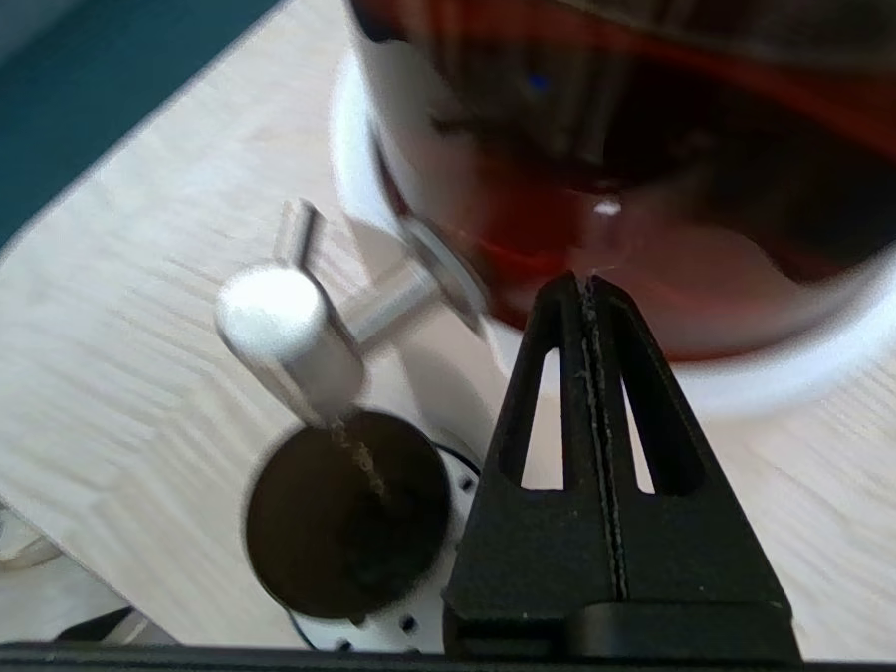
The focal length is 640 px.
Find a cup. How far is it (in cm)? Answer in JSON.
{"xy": [345, 515], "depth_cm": 23.2}
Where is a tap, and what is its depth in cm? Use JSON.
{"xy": [289, 346], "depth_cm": 13.8}
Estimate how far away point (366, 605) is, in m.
0.216
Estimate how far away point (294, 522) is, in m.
0.230
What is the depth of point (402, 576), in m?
0.219
